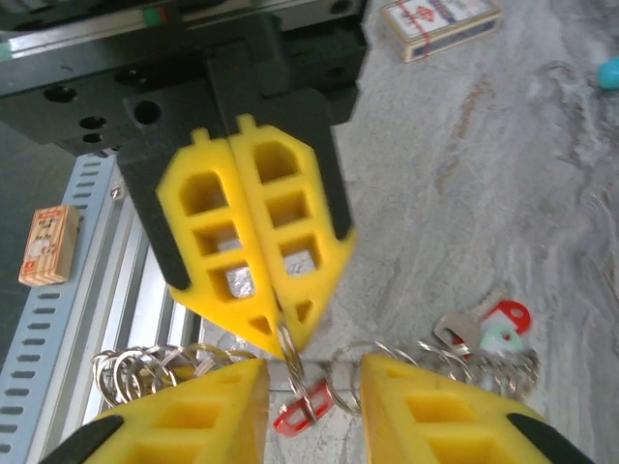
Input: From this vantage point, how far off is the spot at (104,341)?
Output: Around 25.6 cm.
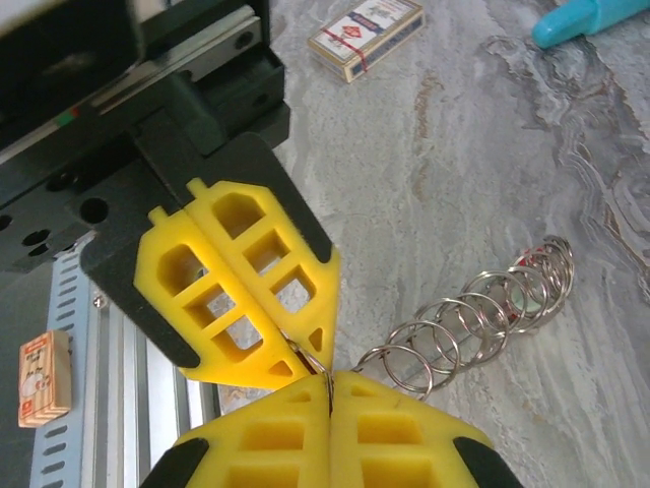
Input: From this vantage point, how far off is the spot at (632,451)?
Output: Around 18.2 cm.
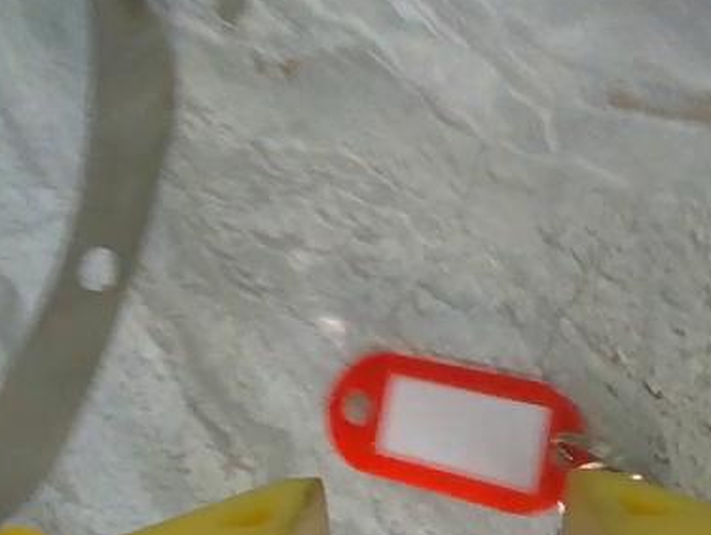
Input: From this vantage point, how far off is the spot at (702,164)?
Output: Around 10.9 cm.
